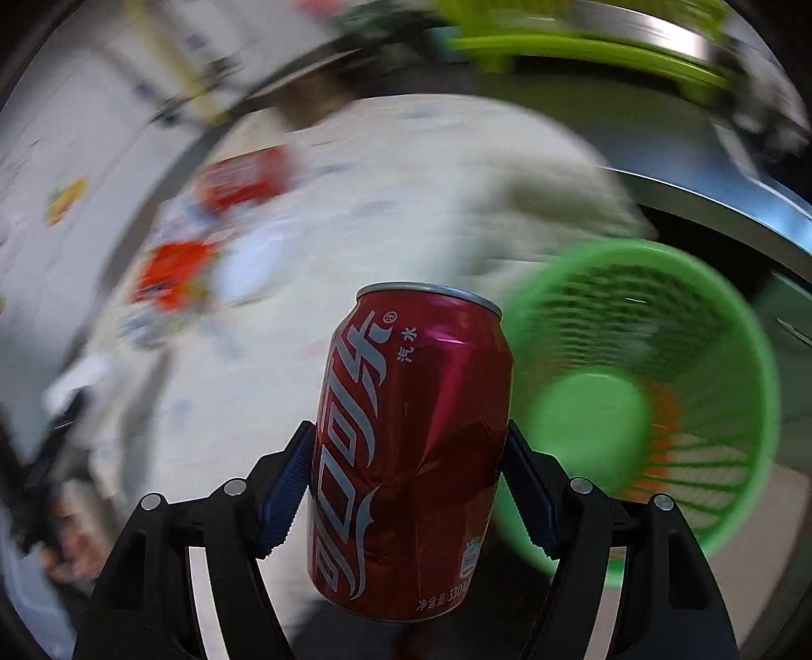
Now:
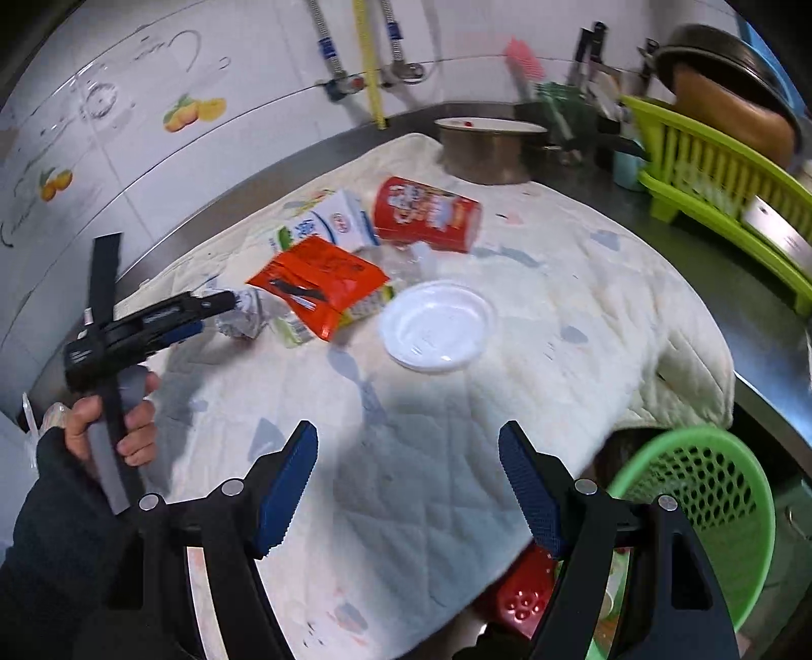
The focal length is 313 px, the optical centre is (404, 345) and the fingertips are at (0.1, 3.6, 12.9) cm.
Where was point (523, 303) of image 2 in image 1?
[338, 204]
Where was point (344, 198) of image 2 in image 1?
[179, 202]
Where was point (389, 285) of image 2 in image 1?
[212, 251]
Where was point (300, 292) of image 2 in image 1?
[159, 287]
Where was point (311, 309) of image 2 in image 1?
[168, 295]
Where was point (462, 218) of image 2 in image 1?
[269, 165]
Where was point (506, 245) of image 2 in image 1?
[324, 165]
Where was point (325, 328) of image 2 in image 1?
[182, 304]
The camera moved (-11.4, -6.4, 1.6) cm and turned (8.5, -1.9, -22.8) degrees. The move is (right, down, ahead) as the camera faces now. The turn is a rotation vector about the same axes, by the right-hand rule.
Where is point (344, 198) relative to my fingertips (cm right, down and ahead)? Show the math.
Same point in image 1: (179, 202)
Lens distortion: too large to triangulate
Depth by eye ≈ 26.9 cm
Right of the camera ≈ -5.7 cm
Down from the camera ≈ -13.9 cm
Offset = (right, down, depth) − fingertips = (-5.7, -13.9, 26.9) − (0.1, 3.6, 12.9) = (-5.8, -17.5, 14.0) cm
Between the fingers? no
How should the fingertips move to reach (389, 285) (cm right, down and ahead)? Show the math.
Same point in image 1: (212, 251)
Lens distortion: too large to triangulate
Depth by eye ≈ 27.2 cm
Right of the camera = (x − centre x) × depth ÷ focal length = (389 − 404) × 27.2 ÷ 313 = -1.3 cm
Down from the camera = (y − centre y) × depth ÷ focal length = (285 − 345) × 27.2 ÷ 313 = -5.2 cm
Offset = (right, down, depth) − fingertips = (-1.3, -5.2, 27.2) − (0.1, 3.6, 12.9) = (-1.4, -8.8, 14.3) cm
Between the fingers? no
